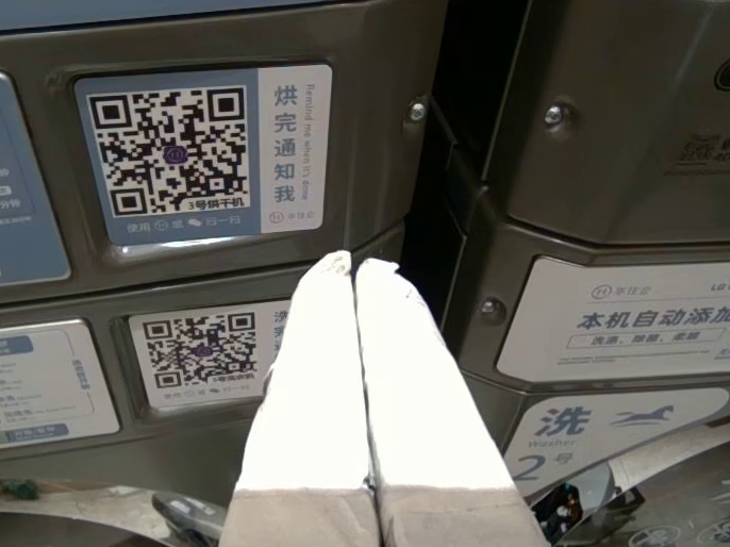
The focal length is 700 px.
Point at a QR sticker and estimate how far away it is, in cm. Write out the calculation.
Location: (172, 135)
Opposite edges: (99, 156), (248, 146)
Apparent size = √((248 - 99)² + (156 - 146)²) = 149 px
Real size ≈ 6.1 cm
Depth = focal length · real size / apparent size = 700 · 6.1 / 149 = 28.7 cm
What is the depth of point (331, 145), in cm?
30.3
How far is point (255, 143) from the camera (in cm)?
29.5
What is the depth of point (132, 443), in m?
0.448
